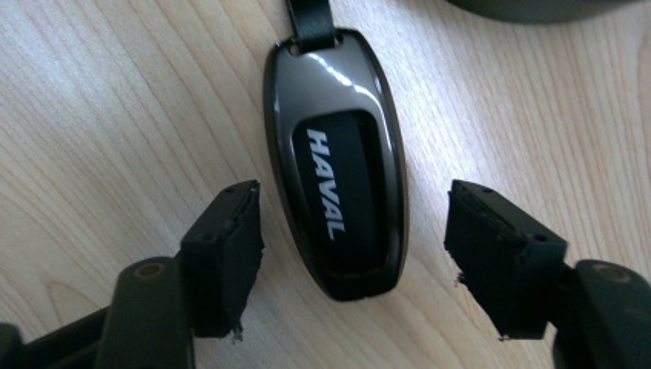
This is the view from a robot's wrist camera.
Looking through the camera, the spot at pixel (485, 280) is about 7.9 cm away.
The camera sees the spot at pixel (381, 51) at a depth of 11.3 cm.
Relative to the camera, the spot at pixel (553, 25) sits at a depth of 11.4 cm.
